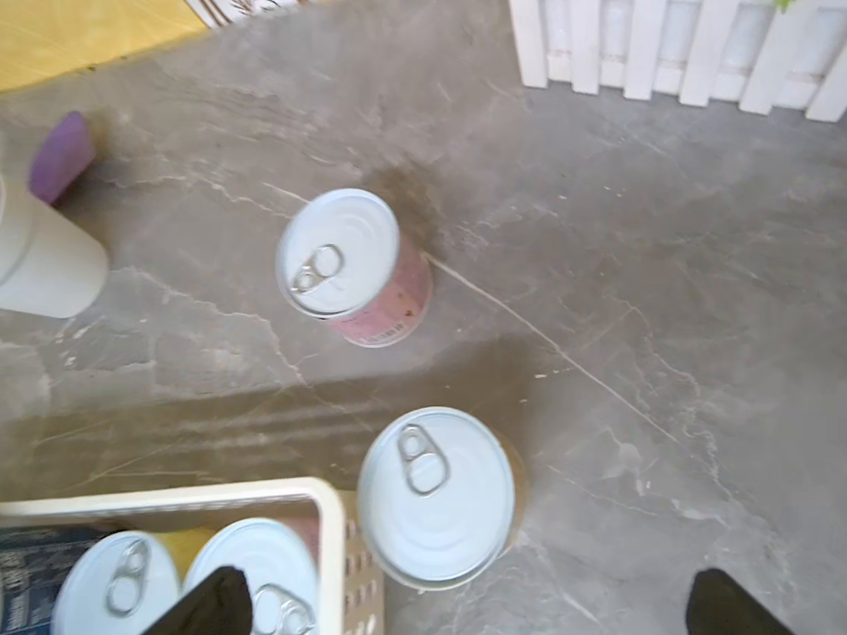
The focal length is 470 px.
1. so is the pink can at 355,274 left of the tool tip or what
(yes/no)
Yes.
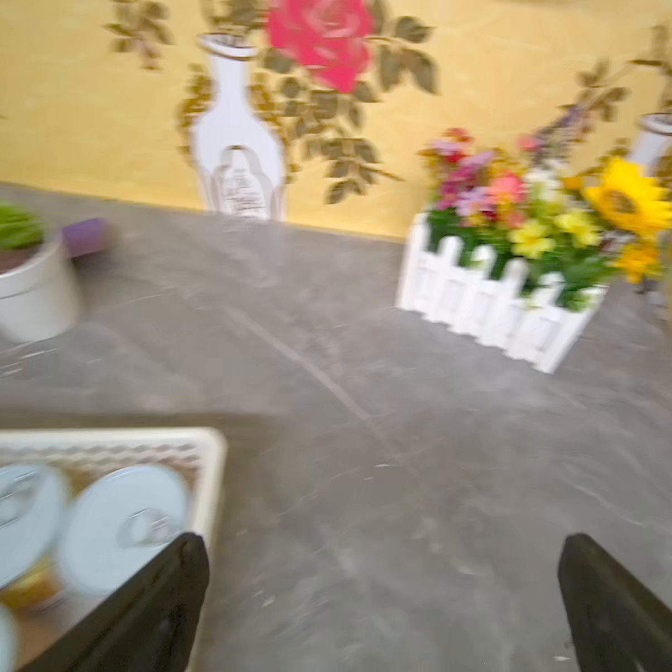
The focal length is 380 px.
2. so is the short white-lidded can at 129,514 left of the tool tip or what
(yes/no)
Yes.
